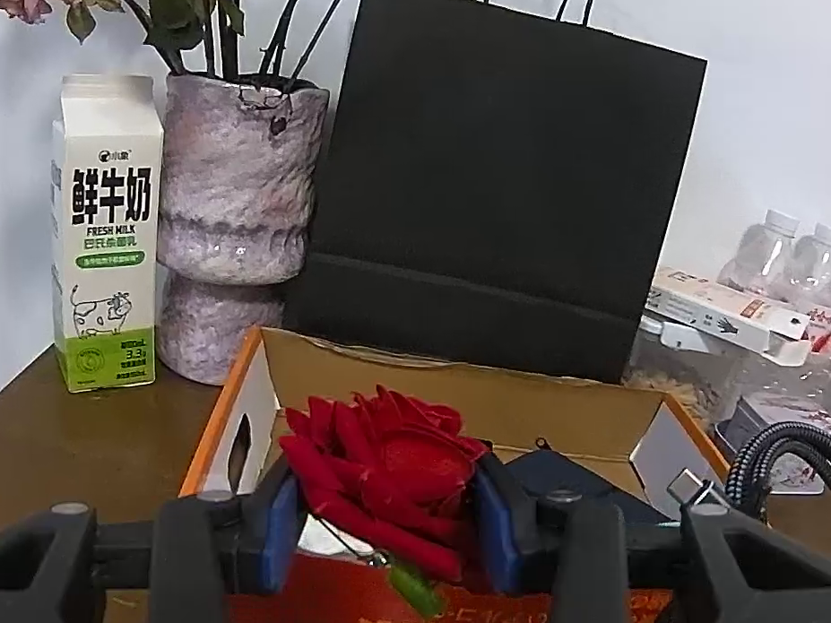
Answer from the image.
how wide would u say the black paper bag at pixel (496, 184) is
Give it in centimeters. Approximately 24.7 cm.
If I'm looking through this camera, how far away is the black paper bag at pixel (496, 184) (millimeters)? The depth is 462 mm.
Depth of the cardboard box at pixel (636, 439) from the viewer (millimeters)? The cardboard box at pixel (636, 439) sits about 512 mm away.
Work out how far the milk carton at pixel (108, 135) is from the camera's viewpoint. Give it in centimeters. 41.5 cm from the camera.
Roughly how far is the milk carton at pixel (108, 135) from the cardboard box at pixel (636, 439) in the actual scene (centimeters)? roughly 46.0 cm
